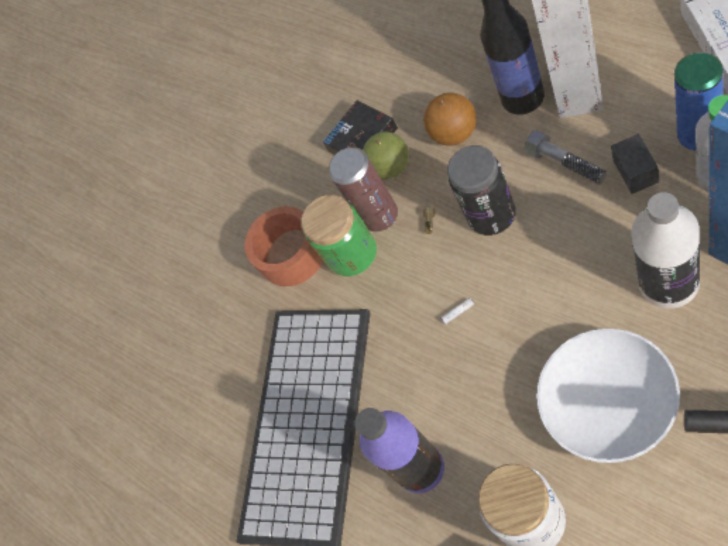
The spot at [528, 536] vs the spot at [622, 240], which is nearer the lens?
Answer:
The spot at [528, 536].
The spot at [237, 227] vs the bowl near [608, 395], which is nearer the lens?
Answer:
The bowl near [608, 395].
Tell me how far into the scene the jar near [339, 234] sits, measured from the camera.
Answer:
1.131 m.
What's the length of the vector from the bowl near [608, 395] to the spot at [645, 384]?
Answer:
0.043 m.
